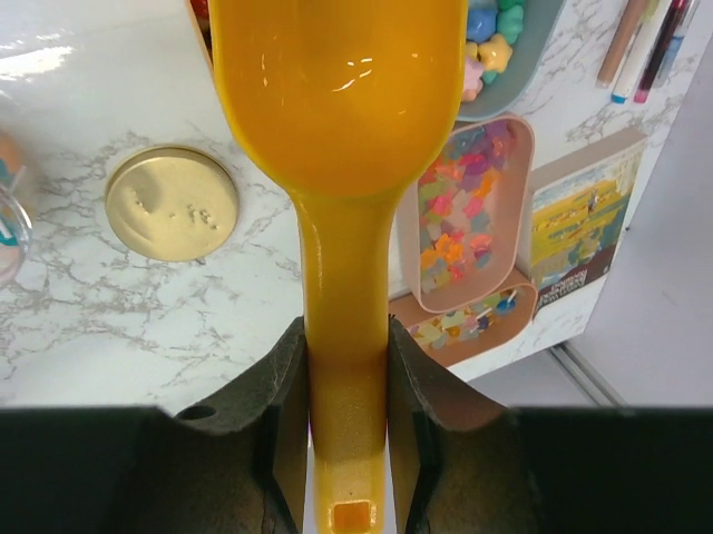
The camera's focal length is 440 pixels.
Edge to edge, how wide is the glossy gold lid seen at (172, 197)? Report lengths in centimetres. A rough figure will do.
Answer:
8 centimetres.
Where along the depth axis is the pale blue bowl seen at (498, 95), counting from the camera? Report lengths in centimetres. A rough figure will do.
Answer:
30 centimetres.
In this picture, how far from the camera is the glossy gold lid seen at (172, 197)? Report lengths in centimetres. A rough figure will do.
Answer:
28 centimetres.
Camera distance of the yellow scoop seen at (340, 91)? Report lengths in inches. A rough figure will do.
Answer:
4 inches.
